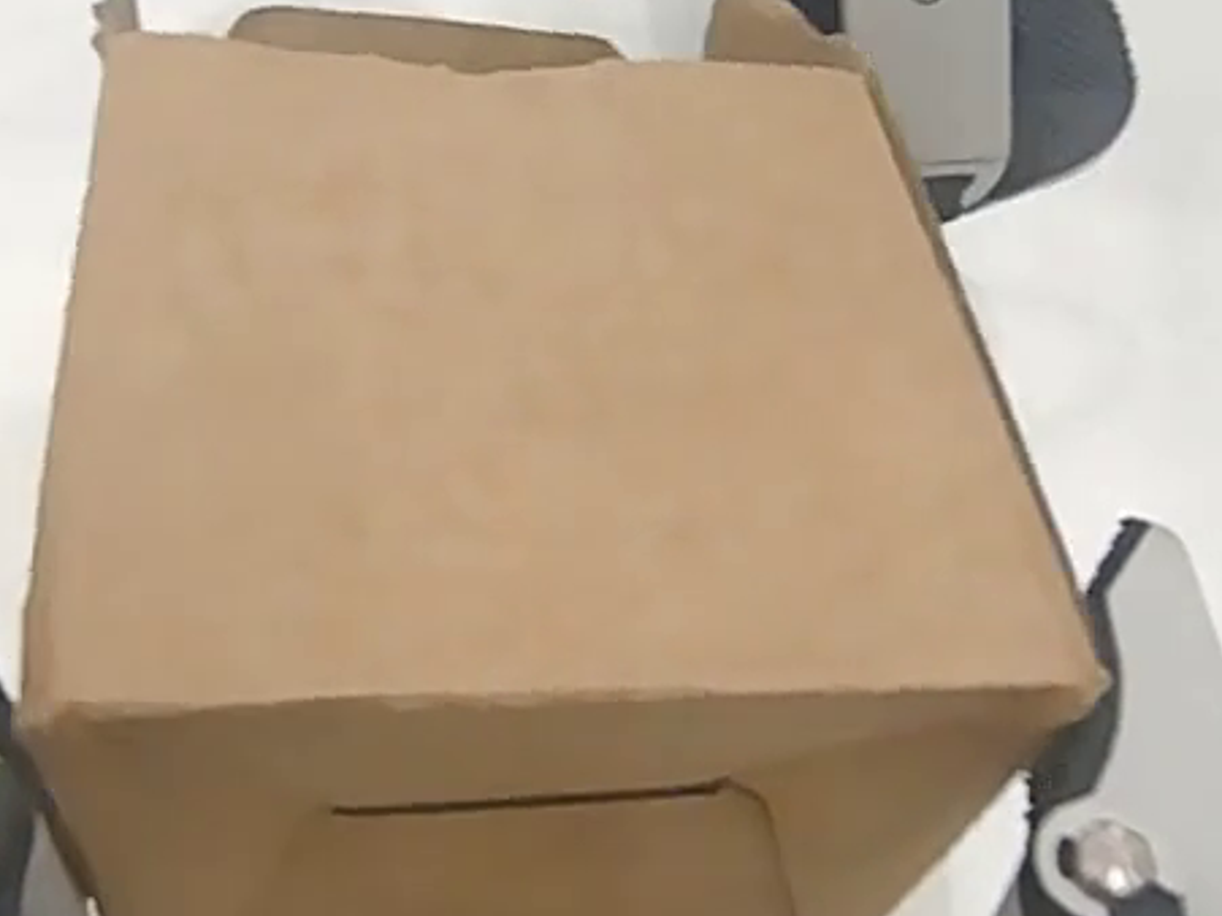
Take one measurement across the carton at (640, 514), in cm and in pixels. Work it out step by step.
True size ≈ 8.0 cm
Opposite edges: (41, 491), (1054, 531)
Size in the image = √((1054 − 41)² + (531 − 491)²) = 1014 px
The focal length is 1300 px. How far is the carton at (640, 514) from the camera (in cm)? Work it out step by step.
Distance = focal length × true size / size in the image = 1300 × 8.0 / 1014 = 10.3 cm
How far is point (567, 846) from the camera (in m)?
0.112
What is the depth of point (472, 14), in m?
0.279
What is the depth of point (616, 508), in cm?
10.2
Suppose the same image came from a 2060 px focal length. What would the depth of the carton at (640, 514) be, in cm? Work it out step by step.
Distance = focal length × true size / size in the image = 2060 × 8.0 / 1014 = 16.3 cm
